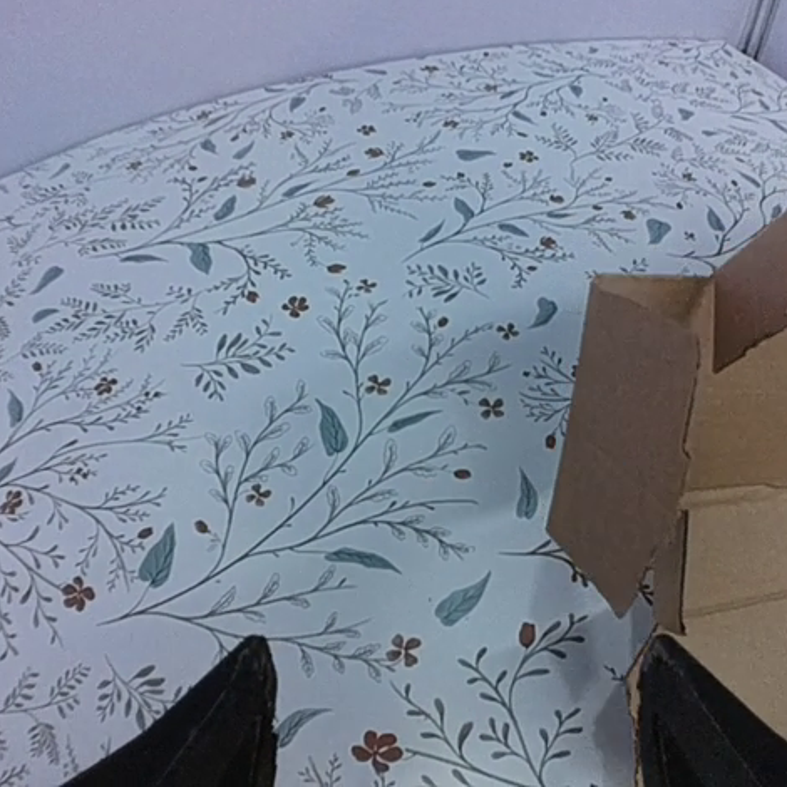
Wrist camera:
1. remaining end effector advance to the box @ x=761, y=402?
Looks like 12.9cm.
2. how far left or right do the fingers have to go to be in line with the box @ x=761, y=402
Best guess: 12.5cm to the right.
